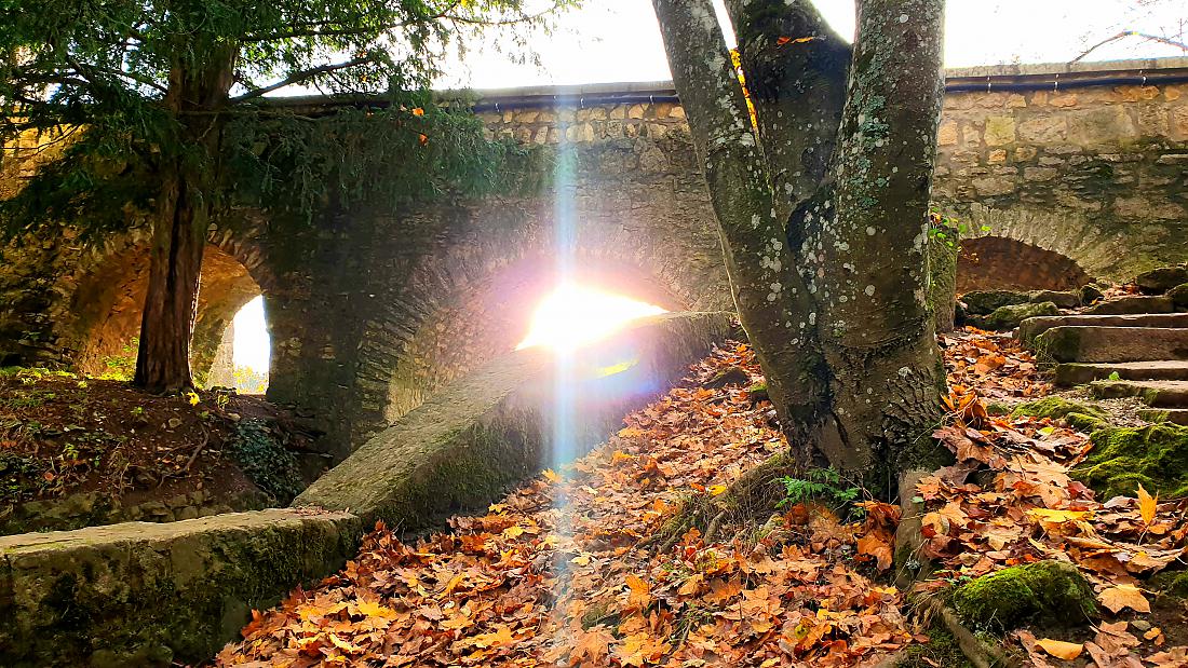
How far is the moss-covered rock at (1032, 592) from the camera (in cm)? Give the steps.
Endpoints: (949, 603), (1093, 590)
Real size ≈ 35.0 cm
Apparent size = √((1093 − 949)² + (603 − 590)²) = 145 px
Focal length ≈ 730 px
Distance = focal length × real size / apparent size = 730 × 35.0 / 145 = 176.2 cm
